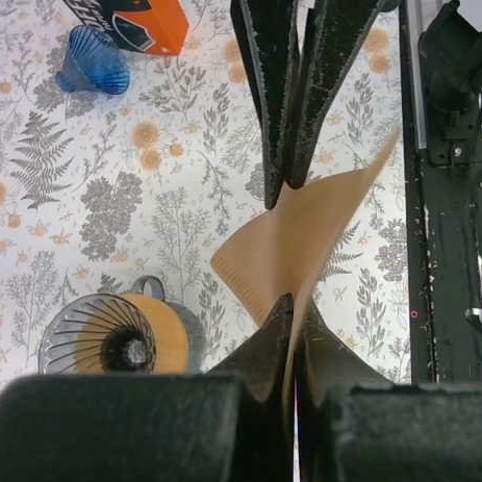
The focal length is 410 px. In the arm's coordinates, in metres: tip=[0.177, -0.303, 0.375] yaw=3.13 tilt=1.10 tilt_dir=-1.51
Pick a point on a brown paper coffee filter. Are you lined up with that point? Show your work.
Brown paper coffee filter: pixel (299, 234)
Spot straight below the gripper: (337, 334)
Error right in the image: about 0.005 m (measured in the arm's xy plane; from this camera angle, the point appears left of the landing spot)
Error up in the image: about 0.021 m
Image right, in the arm's axes = (cos(yaw), sin(yaw)) = (cos(3.13), sin(3.13)) = (-1.000, 0.012)
Image up, in the arm's axes = (-sin(yaw), cos(yaw)) = (-0.012, -1.000)
Move = error right * image right + error up * image up = 0.005 * (-1.000, 0.012) + 0.021 * (-0.012, -1.000) = (-0.005, -0.021) m
New position = tip + move = (0.177, -0.303) + (-0.005, -0.021) = (0.172, -0.324) m
Distance to move = sqrt((-0.005)^2 + (-0.021)^2) = 0.022 m
Lined up (within 0.02 m)? 0.022 >= 0.02, so no
